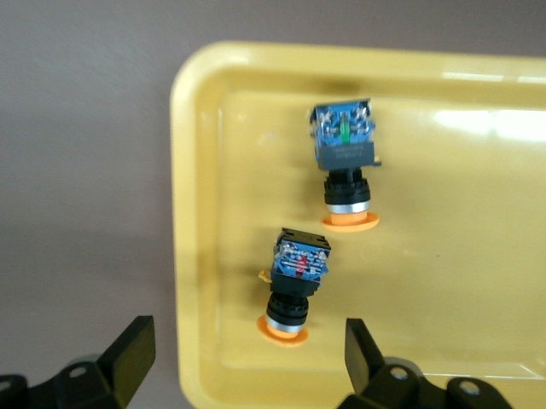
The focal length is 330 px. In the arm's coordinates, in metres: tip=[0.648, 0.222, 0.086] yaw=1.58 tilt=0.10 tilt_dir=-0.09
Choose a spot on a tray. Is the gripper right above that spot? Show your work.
Tray: pixel (444, 281)
Spot straight below the gripper: (260, 260)
Gap right in the picture ≈ 0.142 m
Gap up in the picture ≈ -0.020 m
Picture right, in the arm's axes = (cos(yaw), sin(yaw)) = (cos(1.58), sin(1.58)) = (-0.009, 1.000)
Picture up, in the arm's axes = (-sin(yaw), cos(yaw)) = (-1.000, -0.009)
Move = gap right × picture right + gap up × picture up = 0.142 × (-0.009, 1.000) + (-0.020) × (-1.000, -0.009) = (0.019, 0.142) m
New position = tip + move = (0.648, 0.222) + (0.019, 0.142) = (0.667, 0.364) m
Length of the move = √(0.019² + 0.142²) = 0.143 m
Lined up (within 0.02 m)? 0.143 ≥ 0.02, so no
